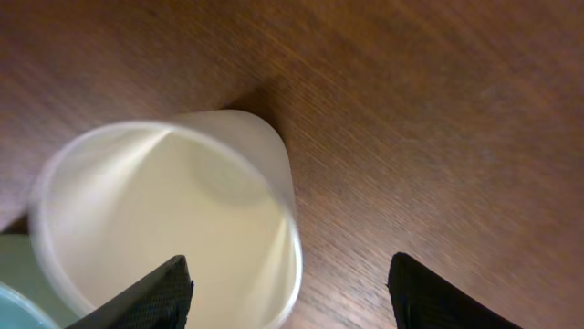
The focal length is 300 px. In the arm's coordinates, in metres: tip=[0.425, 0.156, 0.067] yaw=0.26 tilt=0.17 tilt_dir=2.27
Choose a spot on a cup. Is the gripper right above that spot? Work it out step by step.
Cup: at (202, 201)
Going straight down, the gripper lands at: (300, 185)
Offset right in the picture ~ -0.052 m
Offset up in the picture ~ -0.006 m
Picture right, in the arm's axes = (cos(yaw), sin(yaw)) = (cos(0.26), sin(0.26)) = (0.966, 0.257)
Picture up, in the arm's axes = (-sin(yaw), cos(yaw)) = (-0.257, 0.966)
Move = offset right * picture right + offset up * picture up = -0.052 * (0.966, 0.257) + (-0.006) * (-0.257, 0.966) = (-0.049, -0.019) m
Target = tip + move = (0.425, 0.156) + (-0.049, -0.019) = (0.376, 0.137) m
Distance to move = sqrt((-0.049)**2 + (-0.019)**2) = 0.053 m
Lined up (within 0.02 m)? 0.053 >= 0.02, so no
